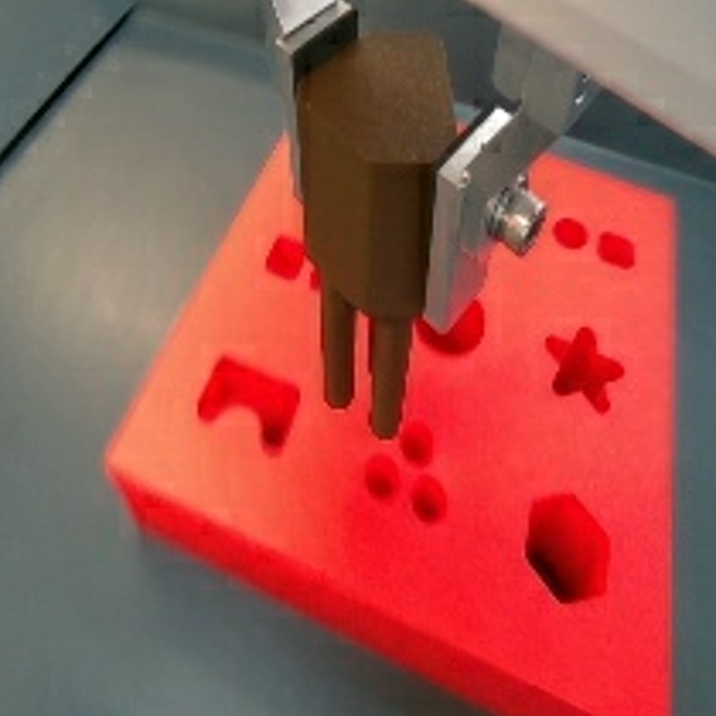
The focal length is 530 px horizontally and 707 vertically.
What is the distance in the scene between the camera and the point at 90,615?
240 mm

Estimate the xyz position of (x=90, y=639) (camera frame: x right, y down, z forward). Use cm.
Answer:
(-11.9, 9.4, 23.6)

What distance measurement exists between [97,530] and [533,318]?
0.747 feet

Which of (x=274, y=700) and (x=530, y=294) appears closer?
(x=274, y=700)

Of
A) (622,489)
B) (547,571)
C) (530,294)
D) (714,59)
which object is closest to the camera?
(714,59)

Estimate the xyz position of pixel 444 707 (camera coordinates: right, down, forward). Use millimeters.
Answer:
(38, 113, 230)

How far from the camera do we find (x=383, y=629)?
21.4 cm

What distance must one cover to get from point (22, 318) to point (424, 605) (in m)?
0.263

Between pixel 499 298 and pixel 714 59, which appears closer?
pixel 714 59

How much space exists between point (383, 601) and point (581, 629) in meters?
0.074

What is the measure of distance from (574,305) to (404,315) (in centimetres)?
16.3

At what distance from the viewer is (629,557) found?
0.212m

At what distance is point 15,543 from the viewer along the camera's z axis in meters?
0.253

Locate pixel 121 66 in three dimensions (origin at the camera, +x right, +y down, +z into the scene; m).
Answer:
(-0.192, -0.178, 0.425)

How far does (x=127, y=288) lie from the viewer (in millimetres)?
324

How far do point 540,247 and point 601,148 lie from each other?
16.5 centimetres

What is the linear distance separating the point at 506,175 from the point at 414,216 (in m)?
0.021

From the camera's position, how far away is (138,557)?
0.253m

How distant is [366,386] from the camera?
0.792 ft

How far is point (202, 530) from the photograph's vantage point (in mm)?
224

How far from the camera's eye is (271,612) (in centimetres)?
24.5

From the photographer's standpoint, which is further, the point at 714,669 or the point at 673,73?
the point at 714,669

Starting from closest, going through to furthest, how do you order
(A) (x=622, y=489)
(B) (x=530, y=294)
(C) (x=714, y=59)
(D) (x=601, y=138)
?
1. (C) (x=714, y=59)
2. (A) (x=622, y=489)
3. (B) (x=530, y=294)
4. (D) (x=601, y=138)
